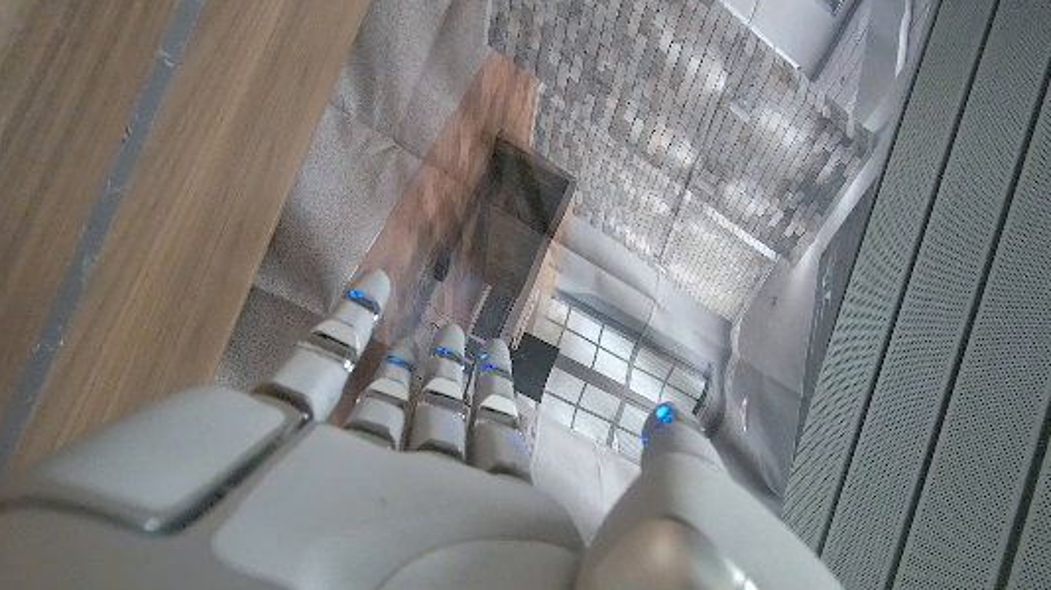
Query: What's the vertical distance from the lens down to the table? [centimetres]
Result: 17.7
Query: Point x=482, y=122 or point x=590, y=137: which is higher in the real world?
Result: point x=590, y=137
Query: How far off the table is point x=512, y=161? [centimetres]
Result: 21.7
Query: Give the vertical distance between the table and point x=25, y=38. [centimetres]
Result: 0.0
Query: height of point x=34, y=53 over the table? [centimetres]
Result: 0.0
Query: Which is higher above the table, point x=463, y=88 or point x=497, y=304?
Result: point x=497, y=304
